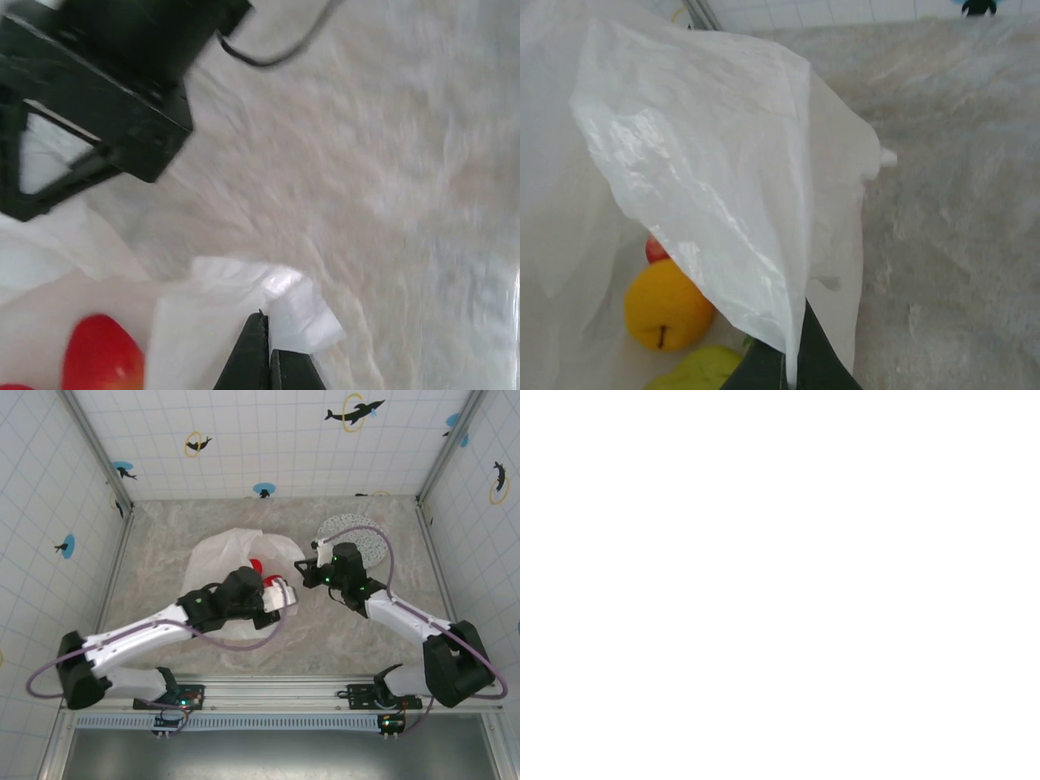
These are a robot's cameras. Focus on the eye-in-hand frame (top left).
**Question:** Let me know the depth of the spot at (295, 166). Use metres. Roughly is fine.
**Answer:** 0.36 m.

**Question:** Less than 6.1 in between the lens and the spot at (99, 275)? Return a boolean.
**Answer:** False

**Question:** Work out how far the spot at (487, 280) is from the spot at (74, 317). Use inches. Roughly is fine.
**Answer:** 14 in.

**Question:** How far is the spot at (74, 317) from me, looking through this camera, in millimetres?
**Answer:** 344 mm.

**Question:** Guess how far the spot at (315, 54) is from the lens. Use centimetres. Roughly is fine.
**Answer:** 42 cm.

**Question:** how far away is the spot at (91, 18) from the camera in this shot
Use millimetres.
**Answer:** 129 mm.

